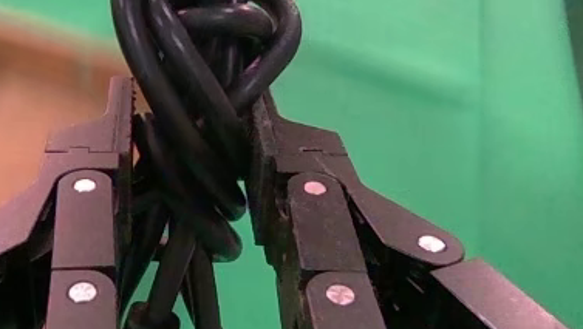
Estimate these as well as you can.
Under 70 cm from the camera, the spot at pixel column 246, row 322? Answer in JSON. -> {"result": true}
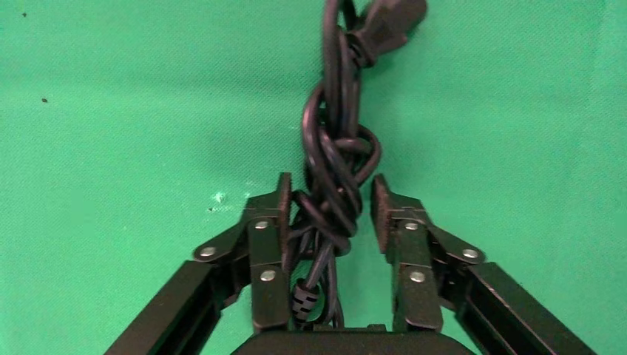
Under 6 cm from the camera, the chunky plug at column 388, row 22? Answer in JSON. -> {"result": false}
